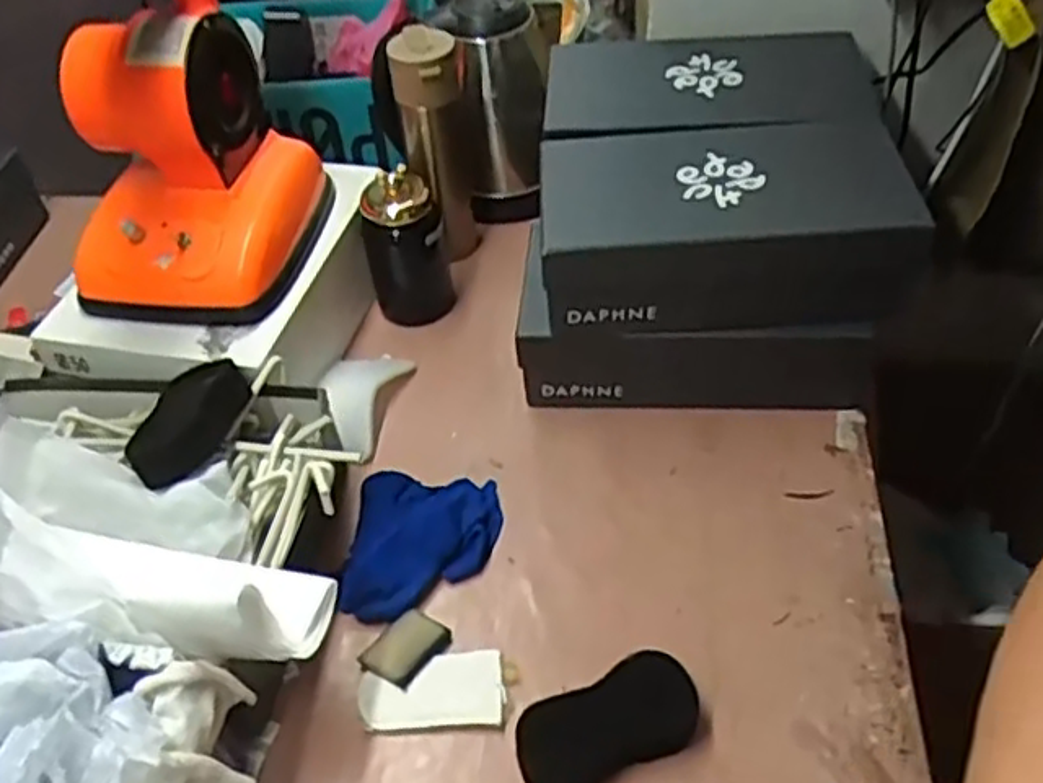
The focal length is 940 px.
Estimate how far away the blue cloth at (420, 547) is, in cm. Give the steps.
Edge pixels: (350, 547), (494, 547)
Physical span ~ 11.6 cm
Span in the image = 494 - 350 = 144 px
Depth = focal length * physical span / span in the image = 940 * 11.6 / 144 = 75.7 cm
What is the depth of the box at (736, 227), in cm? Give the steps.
Edge pixels: (543, 237), (932, 217)
Physical span ~ 33.4 cm
Span in the image = sqrt((932 - 543)**2 + (237 - 217)**2) = 390 px
Depth = focal length * physical span / span in the image = 940 * 33.4 / 390 = 80.5 cm
